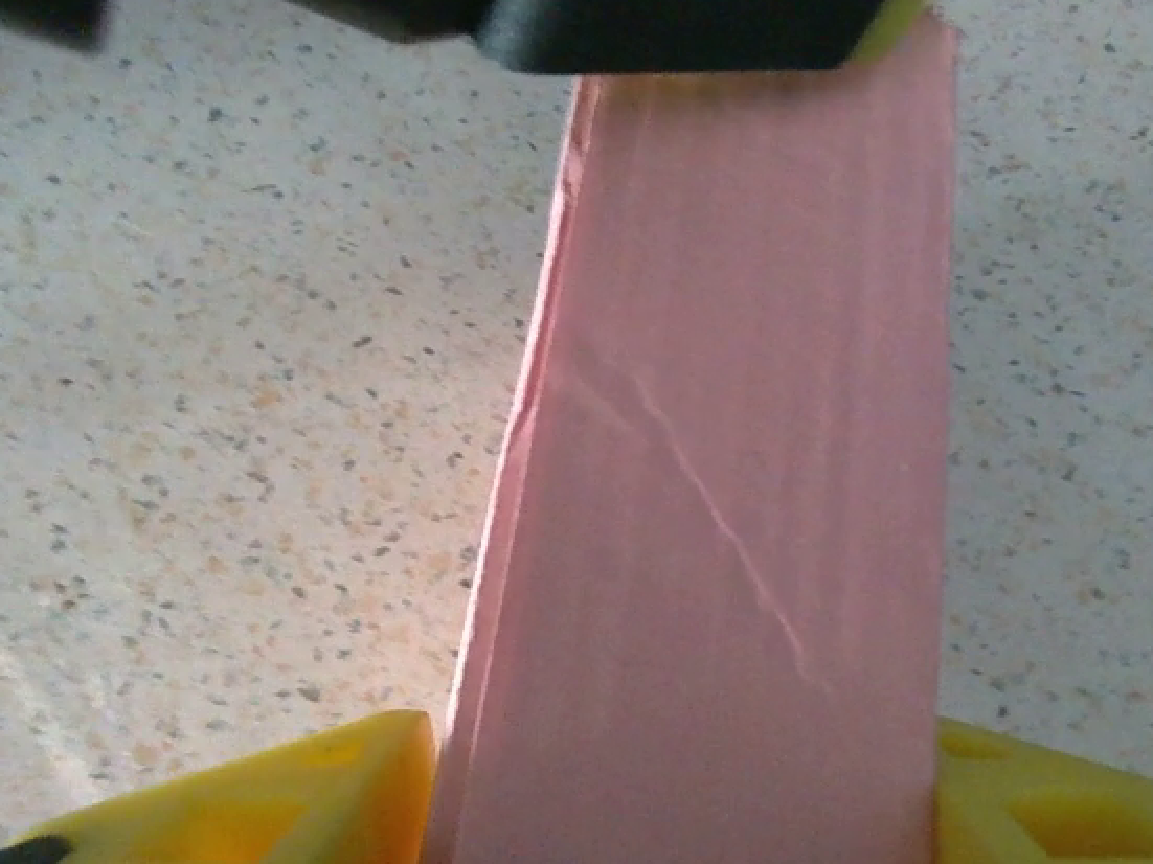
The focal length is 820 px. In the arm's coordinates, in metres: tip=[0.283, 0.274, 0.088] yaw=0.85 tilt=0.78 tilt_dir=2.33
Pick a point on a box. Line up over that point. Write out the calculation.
Box: pixel (733, 501)
Where the gripper would land: (643, 749)
Gap right in the picture ≈ 0.006 m
Gap up in the picture ≈ 0.023 m
Picture right, in the arm's axes = (cos(yaw), sin(yaw)) = (cos(0.85), sin(0.85)) = (0.660, 0.751)
Picture up, in the arm's axes = (-sin(yaw), cos(yaw)) = (-0.751, 0.660)
Move = gap right * picture right + gap up * picture up = 0.006 * (0.660, 0.751) + 0.023 * (-0.751, 0.660) = (-0.013, 0.020) m
New position = tip + move = (0.283, 0.274) + (-0.013, 0.020) = (0.270, 0.294) m
Distance to move = sqrt((-0.013)^2 + 0.020^2) = 0.024 m
Already lined up (within 0.02 m)? 0.024 >= 0.02, so no
